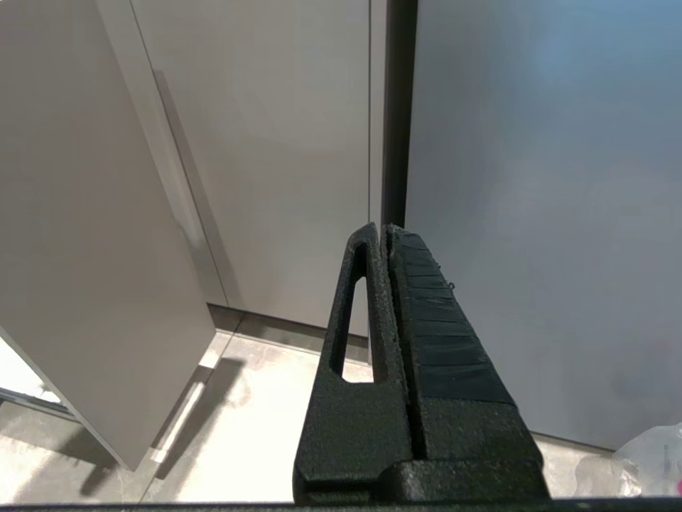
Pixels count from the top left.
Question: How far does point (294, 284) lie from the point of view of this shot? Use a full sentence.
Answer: The distance from the camera to point (294, 284) is 87.1 cm.

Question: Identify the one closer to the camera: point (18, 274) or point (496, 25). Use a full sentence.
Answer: From the camera's viewpoint, the closer of point (18, 274) and point (496, 25) is point (496, 25).

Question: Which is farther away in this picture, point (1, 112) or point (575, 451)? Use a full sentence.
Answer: Comparing point (575, 451) and point (1, 112), the more distant object is point (575, 451).

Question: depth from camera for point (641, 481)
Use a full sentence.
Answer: The camera's distance to point (641, 481) comes out to 70.7 cm.

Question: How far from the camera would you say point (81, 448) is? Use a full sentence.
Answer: From the viewpoint of this photo, point (81, 448) is 87.9 cm away.

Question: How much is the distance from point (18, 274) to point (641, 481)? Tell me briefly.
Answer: Straight-line distance, point (18, 274) to point (641, 481): 91.4 cm.

